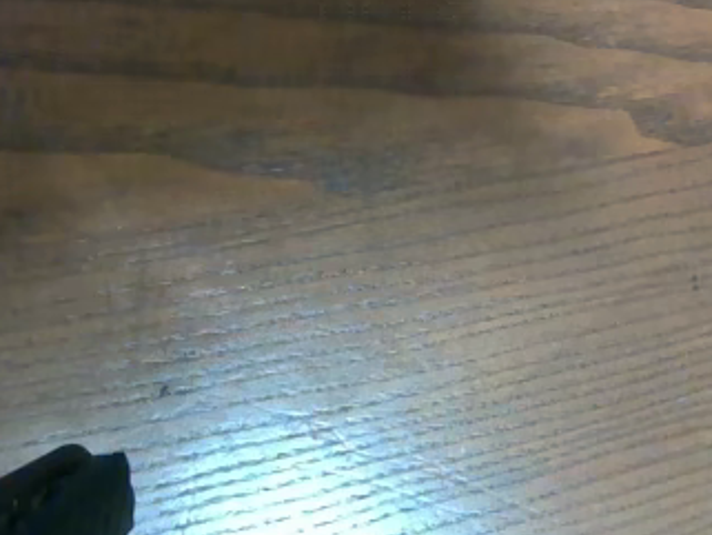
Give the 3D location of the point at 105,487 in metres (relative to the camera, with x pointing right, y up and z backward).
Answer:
(-0.033, -0.029, -0.103)

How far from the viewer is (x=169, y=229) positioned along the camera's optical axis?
0.150m

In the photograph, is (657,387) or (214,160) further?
(657,387)

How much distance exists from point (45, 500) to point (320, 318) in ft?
0.253

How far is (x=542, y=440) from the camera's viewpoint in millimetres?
176

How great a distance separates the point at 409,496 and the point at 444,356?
0.110ft

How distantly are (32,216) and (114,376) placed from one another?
3.4 cm

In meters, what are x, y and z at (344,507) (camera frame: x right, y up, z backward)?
(-0.002, -0.054, -0.166)

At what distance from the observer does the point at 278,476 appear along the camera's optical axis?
16.1 cm

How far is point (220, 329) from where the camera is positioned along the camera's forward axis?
0.507 ft

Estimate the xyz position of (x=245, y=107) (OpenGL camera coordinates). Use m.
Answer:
(-0.022, 0.033, -0.150)

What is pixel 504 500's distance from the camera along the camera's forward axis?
175mm

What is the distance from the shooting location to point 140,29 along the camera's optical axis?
144 millimetres

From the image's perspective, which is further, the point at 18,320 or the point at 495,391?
the point at 495,391

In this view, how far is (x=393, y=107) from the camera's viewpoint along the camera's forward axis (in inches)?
6.19

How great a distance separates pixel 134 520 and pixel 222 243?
59mm

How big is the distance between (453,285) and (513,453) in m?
0.045

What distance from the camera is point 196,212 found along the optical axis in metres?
0.151

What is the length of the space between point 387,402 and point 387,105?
6.6 centimetres

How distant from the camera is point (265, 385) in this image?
158mm

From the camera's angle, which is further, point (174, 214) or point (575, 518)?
point (575, 518)
